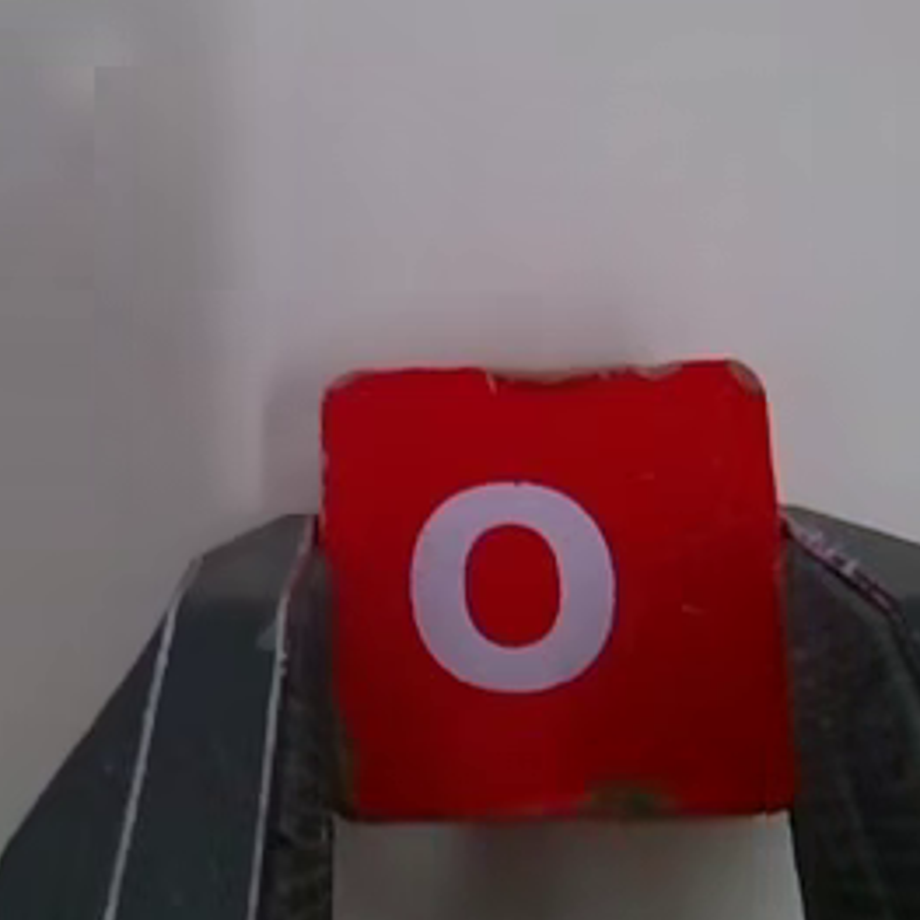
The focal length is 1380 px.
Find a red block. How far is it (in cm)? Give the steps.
Position in the image: (554, 547)
Opposite edges: (338, 595), (779, 587)
Size in the image = √((779 - 338)² + (595 - 587)²) = 441 px
Physical size ≈ 3.0 cm
Depth = focal length · physical size / size in the image = 1380 · 3.0 / 441 = 9.4 cm
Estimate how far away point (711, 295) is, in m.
0.110
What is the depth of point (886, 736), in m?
0.073
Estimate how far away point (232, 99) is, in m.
0.115
